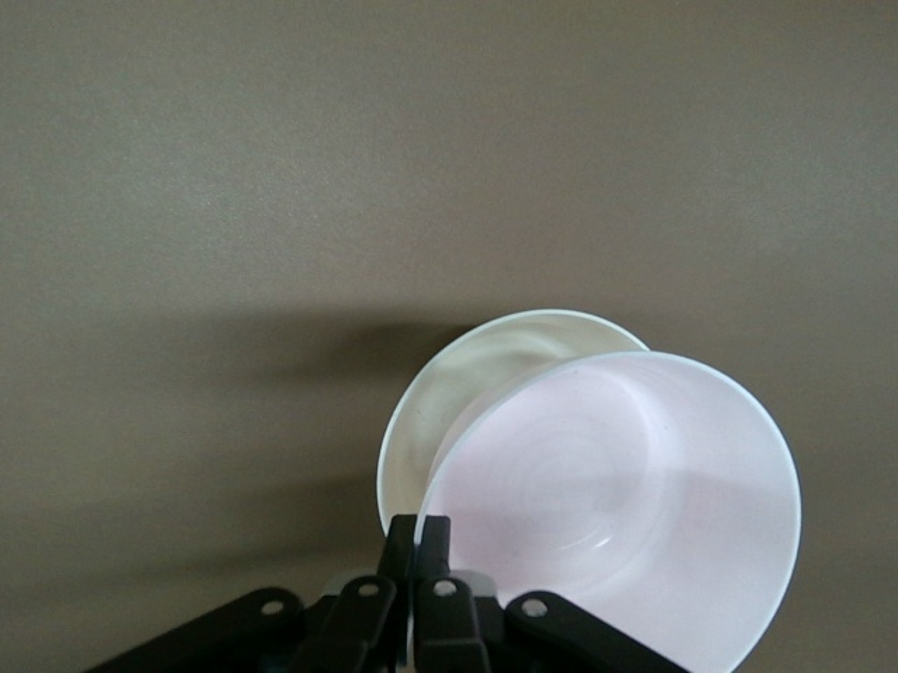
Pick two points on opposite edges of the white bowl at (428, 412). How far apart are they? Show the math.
True size ≈ 10.6 cm
Edge pixels: (378, 467), (590, 316)
Apparent size = √((590 − 378)² + (467 − 316)²) = 260 px
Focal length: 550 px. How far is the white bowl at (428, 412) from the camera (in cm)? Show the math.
Distance = focal length × true size ÷ apparent size = 550 × 10.6 ÷ 260 = 22.4 cm
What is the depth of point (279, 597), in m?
0.112
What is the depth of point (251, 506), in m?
0.223
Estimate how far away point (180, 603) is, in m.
0.221
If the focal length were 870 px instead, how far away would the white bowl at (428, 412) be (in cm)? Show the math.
Distance = focal length × true size ÷ apparent size = 870 × 10.6 ÷ 260 = 35.5 cm
